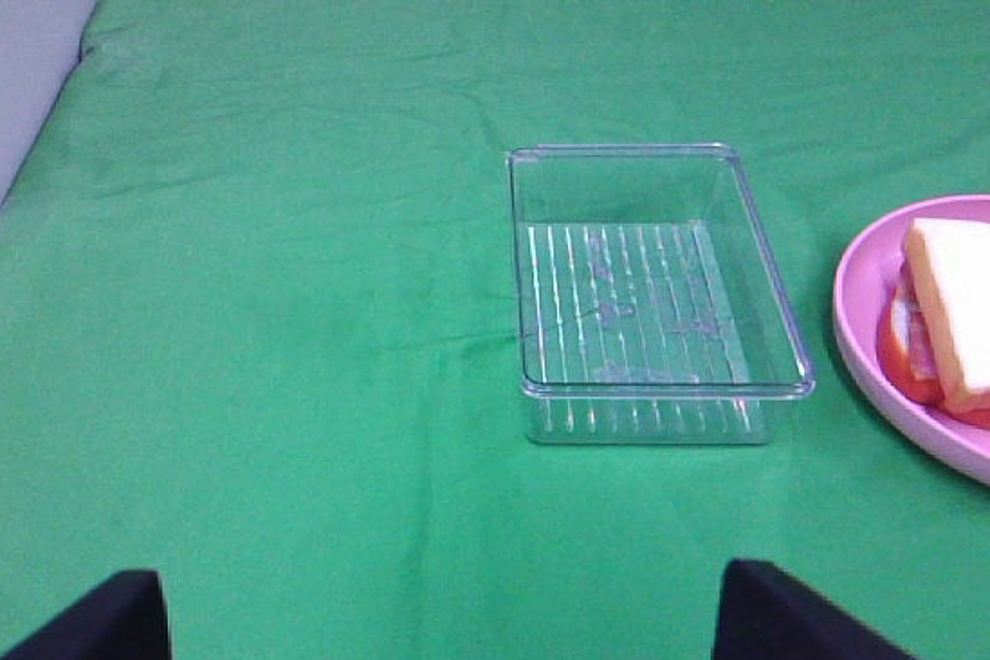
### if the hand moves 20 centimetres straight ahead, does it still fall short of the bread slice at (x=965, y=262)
Yes.

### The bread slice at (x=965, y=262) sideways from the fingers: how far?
27.1 centimetres right.

